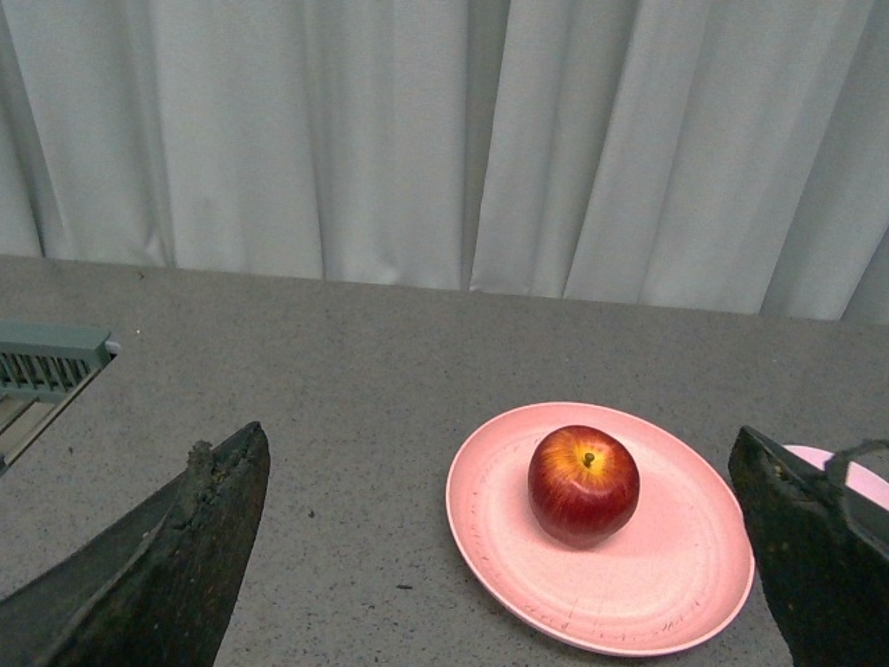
Which side of the apple at [581, 471] do I nudge, right or left, so it ends up closer to the middle of the image?
=> right
If the image is split into two equal columns numbered 0 and 1 from the left, which holds the plate at [668, 580], column 1 or column 0?
=> column 1
